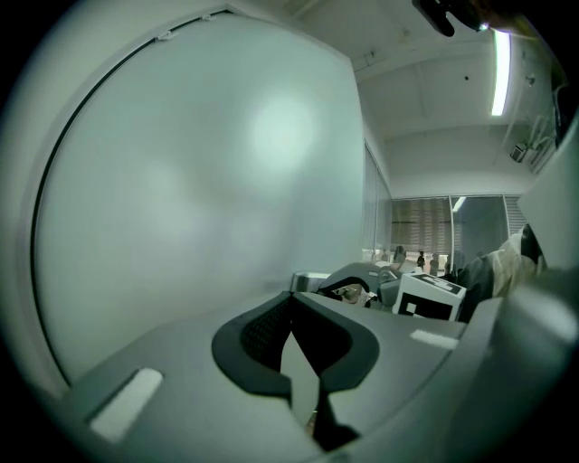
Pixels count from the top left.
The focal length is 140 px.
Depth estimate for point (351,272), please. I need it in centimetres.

18.9 centimetres

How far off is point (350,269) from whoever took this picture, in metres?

0.192 metres

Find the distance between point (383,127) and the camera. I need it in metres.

1.849 metres

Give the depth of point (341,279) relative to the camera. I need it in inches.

7.8 inches

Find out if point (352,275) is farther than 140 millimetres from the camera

Yes

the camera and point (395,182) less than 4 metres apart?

Yes

